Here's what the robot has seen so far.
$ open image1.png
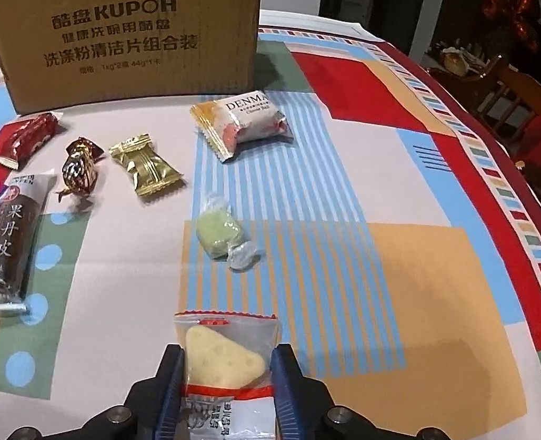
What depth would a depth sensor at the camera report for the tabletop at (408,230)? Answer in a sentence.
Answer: I'd say 0.187 metres.
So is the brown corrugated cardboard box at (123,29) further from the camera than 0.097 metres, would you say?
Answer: Yes
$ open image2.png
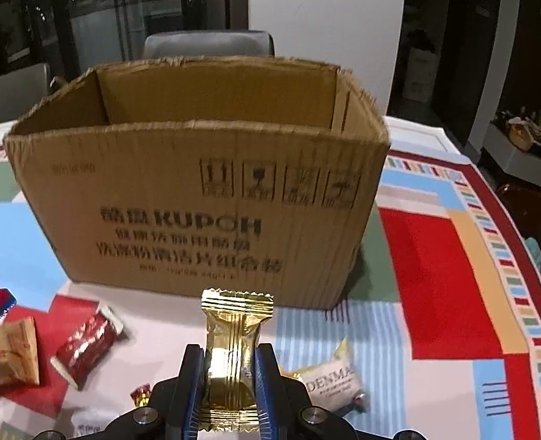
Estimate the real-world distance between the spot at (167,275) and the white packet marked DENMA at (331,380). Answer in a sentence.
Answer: It's about 0.136 metres.
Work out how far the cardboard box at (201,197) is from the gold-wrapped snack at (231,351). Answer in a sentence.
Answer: They're about 0.091 metres apart.
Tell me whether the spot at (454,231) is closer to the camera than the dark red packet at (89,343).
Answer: No
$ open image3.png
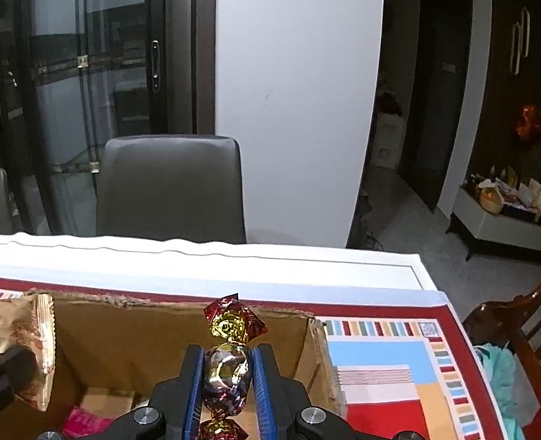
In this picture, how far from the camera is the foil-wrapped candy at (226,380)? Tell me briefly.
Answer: Roughly 0.095 metres from the viewpoint.
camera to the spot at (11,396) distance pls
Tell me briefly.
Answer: Approximately 0.083 metres.
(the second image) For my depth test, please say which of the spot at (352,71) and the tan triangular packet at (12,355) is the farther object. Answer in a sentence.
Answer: The spot at (352,71) is deeper.
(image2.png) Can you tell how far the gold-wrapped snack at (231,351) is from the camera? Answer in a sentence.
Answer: It's 0.112 metres away.
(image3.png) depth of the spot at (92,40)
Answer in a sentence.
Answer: That's 1.064 metres.
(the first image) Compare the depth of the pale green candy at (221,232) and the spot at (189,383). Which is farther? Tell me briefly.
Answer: Looks like the pale green candy at (221,232).
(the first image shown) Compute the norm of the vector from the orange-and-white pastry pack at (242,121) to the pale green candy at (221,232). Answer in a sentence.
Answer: It comes to 0.083 metres.
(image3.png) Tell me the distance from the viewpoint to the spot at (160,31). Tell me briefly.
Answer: Roughly 1.065 metres.
